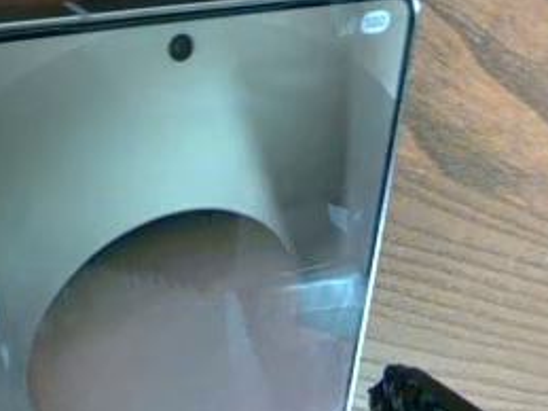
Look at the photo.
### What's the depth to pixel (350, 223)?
12.6 cm

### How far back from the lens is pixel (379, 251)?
14.1 cm

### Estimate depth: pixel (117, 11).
8.6 cm

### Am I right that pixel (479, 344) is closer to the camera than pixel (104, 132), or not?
no

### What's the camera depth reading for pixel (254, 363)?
12.7 cm

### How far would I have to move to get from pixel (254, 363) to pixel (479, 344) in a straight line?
7.5 cm

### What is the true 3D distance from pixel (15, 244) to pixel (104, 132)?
1.9 cm

